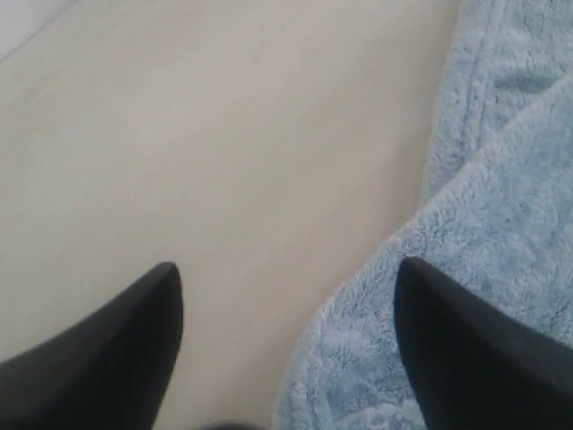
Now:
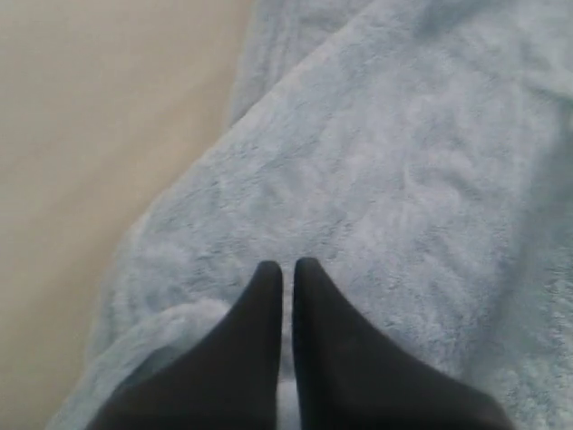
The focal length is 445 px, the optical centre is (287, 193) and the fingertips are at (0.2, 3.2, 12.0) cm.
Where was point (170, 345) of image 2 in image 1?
out of view
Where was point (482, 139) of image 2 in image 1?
out of view
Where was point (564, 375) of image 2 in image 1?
out of view
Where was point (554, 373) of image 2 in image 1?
out of view
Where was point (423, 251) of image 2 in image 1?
out of view
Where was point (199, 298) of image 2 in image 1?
[392, 398]
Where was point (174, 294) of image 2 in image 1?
[361, 392]
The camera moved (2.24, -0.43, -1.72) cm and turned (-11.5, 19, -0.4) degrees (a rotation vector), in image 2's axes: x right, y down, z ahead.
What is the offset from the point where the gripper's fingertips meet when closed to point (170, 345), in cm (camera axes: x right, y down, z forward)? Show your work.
In image 1: out of view, so can't triangulate
Estimated depth ≈ 19.8 cm
Right of the camera = (x − centre x) × depth / focal length = (170 − 287) × 19.8 / 445 = -5.2 cm
Down from the camera = (y − centre y) × depth / focal length = (345 − 193) × 19.8 / 445 = 6.8 cm
Offset = (right, down, depth) − fingertips = (-5.2, 6.8, 19.8) − (0.2, 3.2, 12.0) = (-5.4, 3.6, 7.8) cm
Would the fingertips close on that exact spot? no
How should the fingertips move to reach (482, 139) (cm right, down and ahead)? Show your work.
In image 1: out of view, so can't triangulate
Estimated depth ≈ 25.3 cm
Right of the camera = (x − centre x) × depth / focal length = (482 − 287) × 25.3 / 445 = 11.1 cm
Down from the camera = (y − centre y) × depth / focal length = (139 − 193) × 25.3 / 445 = -3.1 cm
Offset = (right, down, depth) − fingertips = (11.1, -3.1, 25.3) − (0.2, 3.2, 12.0) = (10.9, -6.3, 13.3) cm
Would the fingertips close on that exact spot? no
